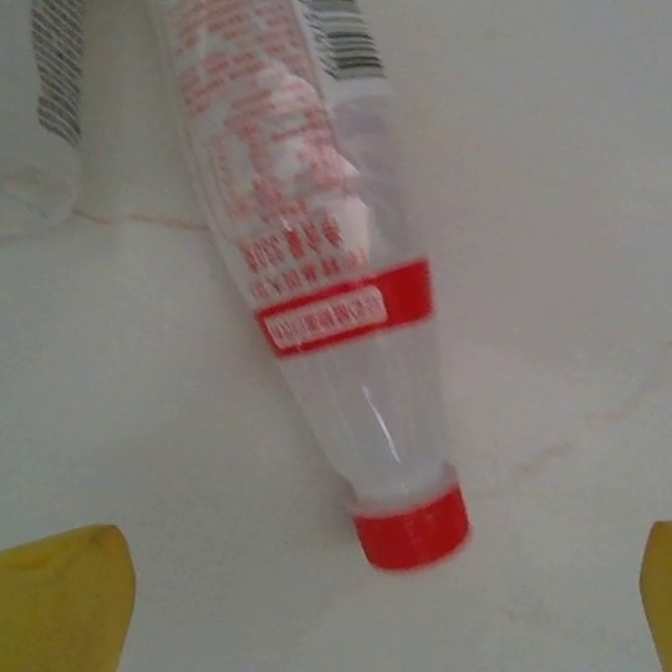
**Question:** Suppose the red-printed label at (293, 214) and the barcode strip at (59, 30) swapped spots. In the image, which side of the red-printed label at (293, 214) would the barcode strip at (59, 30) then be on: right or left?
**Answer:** Right

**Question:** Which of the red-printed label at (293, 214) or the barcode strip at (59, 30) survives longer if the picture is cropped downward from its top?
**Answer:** The red-printed label

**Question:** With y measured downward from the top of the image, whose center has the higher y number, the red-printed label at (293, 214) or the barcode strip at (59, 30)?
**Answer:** The red-printed label

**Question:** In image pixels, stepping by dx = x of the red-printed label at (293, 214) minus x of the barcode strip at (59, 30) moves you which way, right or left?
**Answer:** Right

